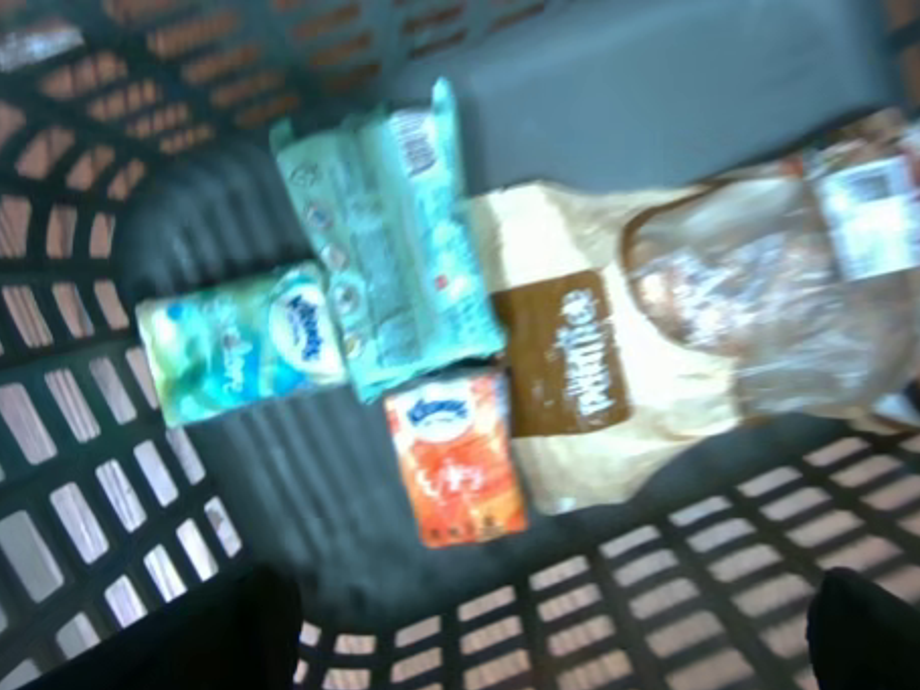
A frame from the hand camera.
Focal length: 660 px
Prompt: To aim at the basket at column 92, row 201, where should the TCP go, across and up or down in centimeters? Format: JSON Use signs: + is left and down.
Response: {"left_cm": 17.2, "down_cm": -2.0}

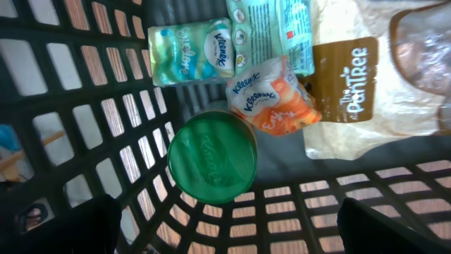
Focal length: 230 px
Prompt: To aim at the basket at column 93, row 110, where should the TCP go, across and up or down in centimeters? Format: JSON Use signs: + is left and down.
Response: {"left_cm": 8.3, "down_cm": -1.9}

